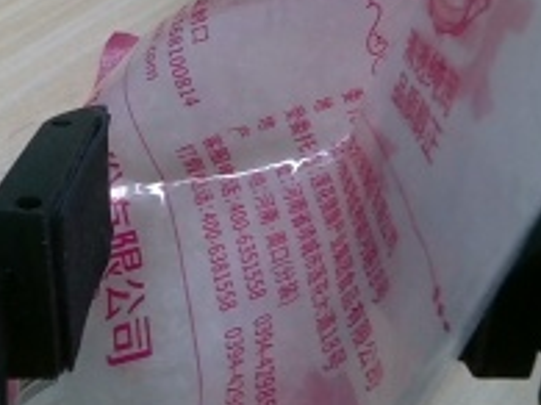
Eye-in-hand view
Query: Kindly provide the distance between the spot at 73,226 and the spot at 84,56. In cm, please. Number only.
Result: 12.3
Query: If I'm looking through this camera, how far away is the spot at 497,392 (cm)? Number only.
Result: 16.4
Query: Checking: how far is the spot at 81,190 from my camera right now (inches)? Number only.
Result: 3.3
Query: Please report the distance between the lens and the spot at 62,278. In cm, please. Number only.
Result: 7.7
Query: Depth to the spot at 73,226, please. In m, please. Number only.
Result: 0.080
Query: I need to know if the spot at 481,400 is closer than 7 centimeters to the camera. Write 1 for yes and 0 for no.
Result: 0
